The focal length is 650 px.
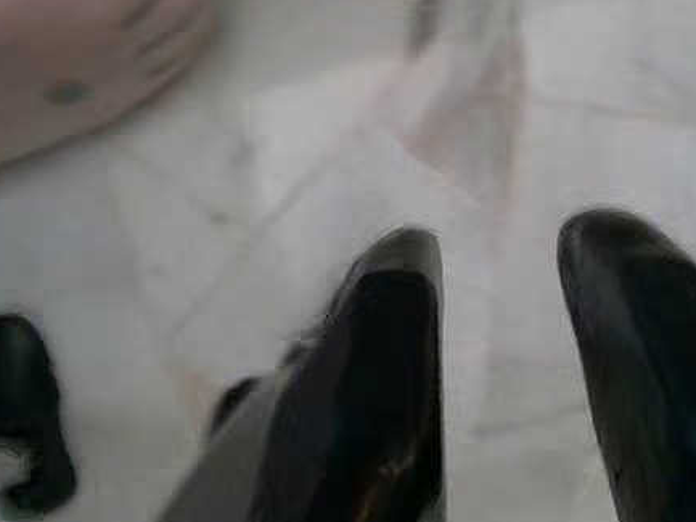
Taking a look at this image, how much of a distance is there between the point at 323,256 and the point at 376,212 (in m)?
0.07

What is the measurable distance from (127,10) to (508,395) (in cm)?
47.5

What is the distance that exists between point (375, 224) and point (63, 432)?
0.35m

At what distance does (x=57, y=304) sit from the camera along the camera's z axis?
2.077ft

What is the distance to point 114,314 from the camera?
2.076 feet

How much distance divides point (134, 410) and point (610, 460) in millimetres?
620

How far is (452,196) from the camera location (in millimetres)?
614

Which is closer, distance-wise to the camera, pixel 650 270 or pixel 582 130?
pixel 650 270

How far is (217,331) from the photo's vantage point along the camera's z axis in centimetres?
63.3

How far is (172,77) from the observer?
602 millimetres

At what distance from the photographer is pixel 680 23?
589 mm

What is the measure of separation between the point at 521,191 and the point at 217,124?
29.5 cm

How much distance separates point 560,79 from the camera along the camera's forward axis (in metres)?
0.60

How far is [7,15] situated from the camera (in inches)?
17.23

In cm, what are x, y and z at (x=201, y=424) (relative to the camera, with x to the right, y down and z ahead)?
(-13.7, 15.4, 64.3)

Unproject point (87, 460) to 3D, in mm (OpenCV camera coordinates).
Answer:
(-244, 186, 651)

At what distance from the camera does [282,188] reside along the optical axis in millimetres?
615

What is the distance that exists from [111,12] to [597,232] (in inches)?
19.27

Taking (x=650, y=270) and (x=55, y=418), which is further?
(x=55, y=418)

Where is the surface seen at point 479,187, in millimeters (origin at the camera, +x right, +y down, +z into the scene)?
(127, -71, 612)
